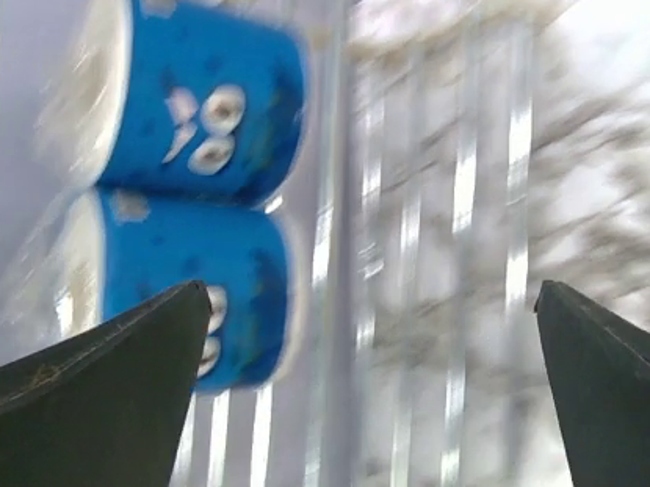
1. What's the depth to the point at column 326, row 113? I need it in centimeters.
64.8
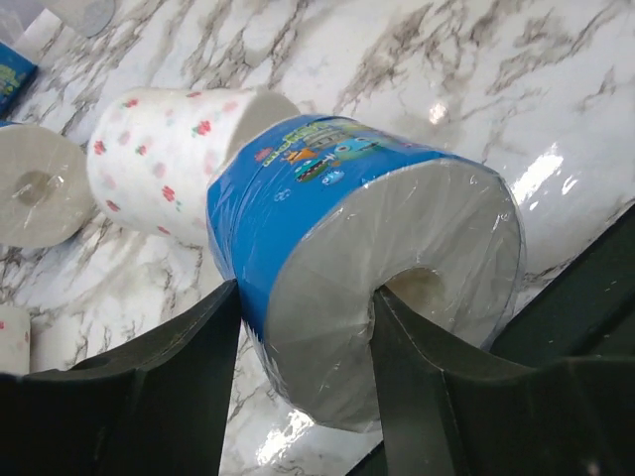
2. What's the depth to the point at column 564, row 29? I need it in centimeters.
26.5
